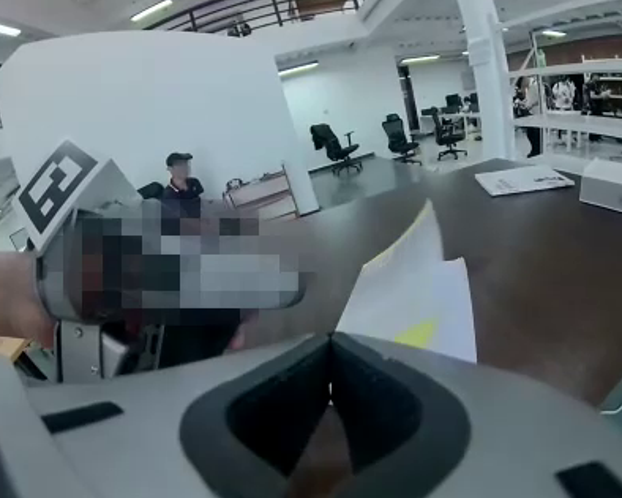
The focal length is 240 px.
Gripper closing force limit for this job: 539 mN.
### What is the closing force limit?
539 mN

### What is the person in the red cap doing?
The cap is dark, not red, and the person appears to be sitting in the background.

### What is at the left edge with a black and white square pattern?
It is a white panel with a black and white square marker on it.

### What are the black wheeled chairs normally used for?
They are used for sitting at a desk.

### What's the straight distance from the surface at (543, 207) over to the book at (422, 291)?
It comes to 0.42 m.

